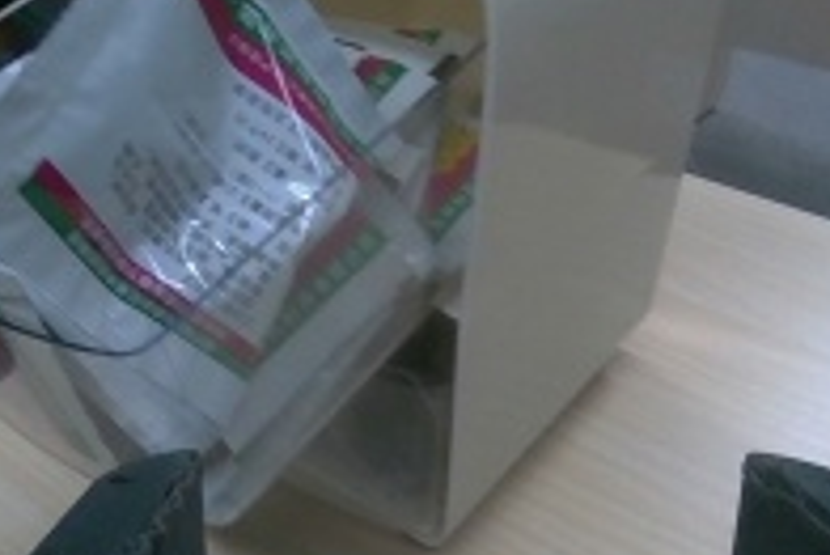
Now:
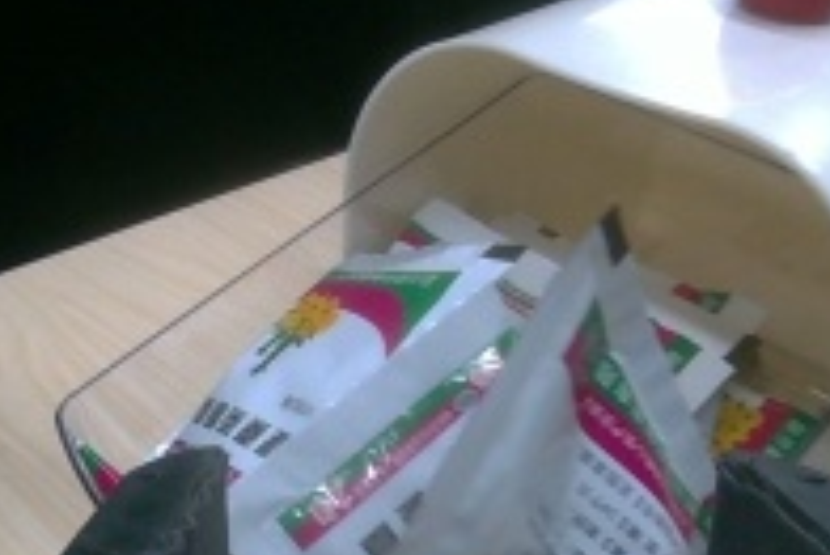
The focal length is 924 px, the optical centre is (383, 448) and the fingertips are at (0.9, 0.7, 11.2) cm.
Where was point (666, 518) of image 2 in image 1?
[326, 146]
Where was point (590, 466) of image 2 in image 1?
[245, 98]
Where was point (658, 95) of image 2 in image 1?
out of view
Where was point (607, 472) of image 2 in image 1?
[261, 103]
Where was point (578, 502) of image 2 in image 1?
[236, 129]
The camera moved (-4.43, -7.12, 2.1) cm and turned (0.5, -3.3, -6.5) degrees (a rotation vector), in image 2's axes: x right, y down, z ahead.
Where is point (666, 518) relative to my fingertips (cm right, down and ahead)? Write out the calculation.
Match in image 1: (326, 146)
Lens distortion: small
Without the rotation = (326, 146) rotated by (-0.5, 3.3, 6.5) degrees = (413, 154)
Parallax in y = 154 - 518 = -364 px
Pixels from centre = 154 - 448 = -294 px
Depth = (focal length * move down - pixels from centre * move ahead) / parallax = (924 * (-7.12) - (-294) * 2.1) / (-364) = (-6578.88 - (-617.4)) / (-364) = -5961.48 / (-364) = 16.4 cm
Right of the camera = (x - centre x) * depth / focal length = (666 - 383) * 16.4 / 924 = 5.0 cm
Down from the camera = (y - centre y) * depth / focal length = (518 - 448) * 16.4 / 924 = 1.2 cm
Offset = (right, down, depth) - fingertips = (5.0, 1.2, 16.4) - (0.9, 0.7, 11.2) = (4.1, 0.5, 5.2) cm
Between the fingers? no
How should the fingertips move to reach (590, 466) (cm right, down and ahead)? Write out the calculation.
Match in image 1: (245, 98)
Lens distortion: small
Without the rotation = (245, 98) rotated by (-0.5, 3.3, 6.5) degrees = (339, 99)
Parallax in y = 99 - 466 = -367 px
Pixels from centre = 99 - 448 = -349 px
Depth = (focal length * move down - pixels from centre * move ahead) / parallax = (924 * (-7.12) - (-349) * 2.1) / (-367) = (-6578.88 - (-732.9)) / (-367) = -5845.98 / (-367) = 15.9 cm
Right of the camera = (x - centre x) * depth / focal length = (590 - 383) * 15.9 / 924 = 3.6 cm
Down from the camera = (y - centre y) * depth / focal length = (466 - 448) * 15.9 / 924 = 0.3 cm
Offset = (right, down, depth) - fingertips = (3.6, 0.3, 15.9) - (0.9, 0.7, 11.2) = (2.7, -0.4, 4.7) cm
Between the fingers? no
